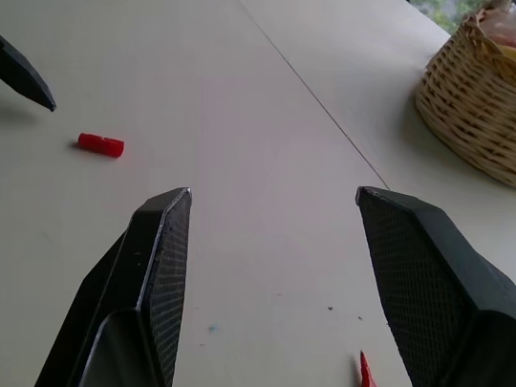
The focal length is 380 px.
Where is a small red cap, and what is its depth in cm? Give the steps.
Pixel: (111, 147)
Edges: (79, 139), (122, 150)
Span in pixels = √((122 − 79)² + (150 − 139)²) = 44 px
True span ≈ 3.3 cm
Depth = focal length × true span ÷ span in pixels = 380 × 3.3 ÷ 44 = 28.5 cm
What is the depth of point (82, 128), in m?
0.31
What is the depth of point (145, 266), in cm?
6.6
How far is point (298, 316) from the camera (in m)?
0.24
